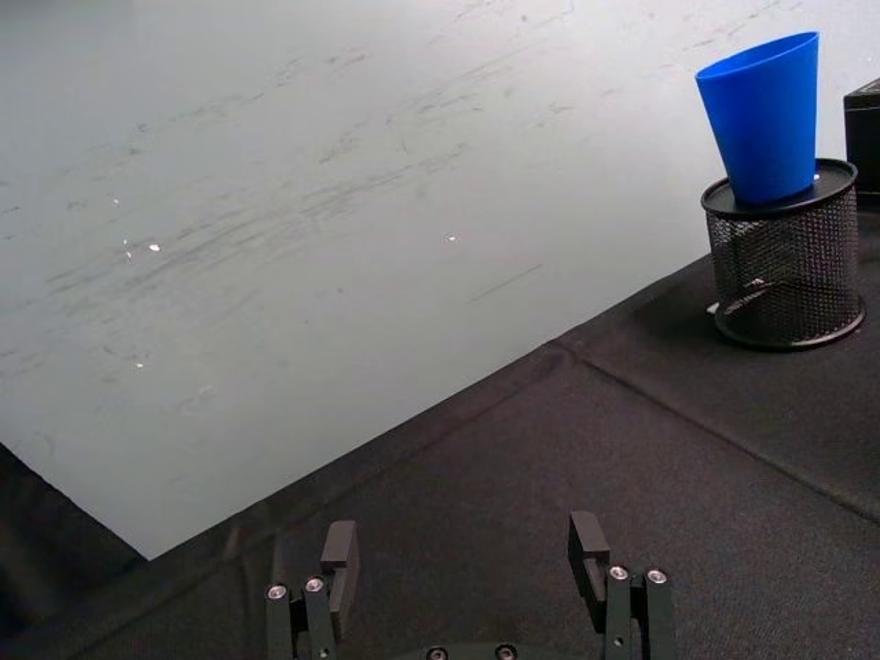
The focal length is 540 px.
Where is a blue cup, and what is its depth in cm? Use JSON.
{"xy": [763, 118], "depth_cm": 30.2}
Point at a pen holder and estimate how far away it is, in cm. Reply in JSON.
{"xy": [787, 270], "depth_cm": 32.8}
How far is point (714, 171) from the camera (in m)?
0.80
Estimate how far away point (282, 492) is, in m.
0.42
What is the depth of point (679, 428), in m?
0.33
